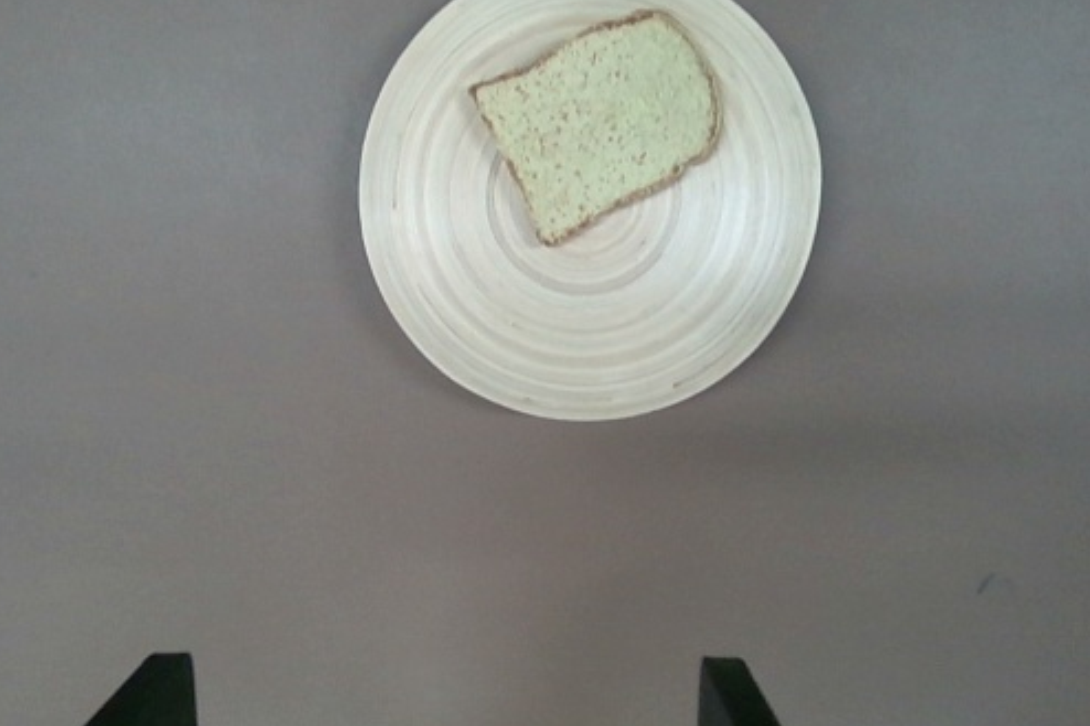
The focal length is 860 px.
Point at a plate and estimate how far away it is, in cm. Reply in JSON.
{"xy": [618, 321], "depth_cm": 60.0}
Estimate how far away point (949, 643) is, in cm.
66.2
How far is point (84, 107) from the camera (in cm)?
60.6
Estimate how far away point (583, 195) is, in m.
0.569
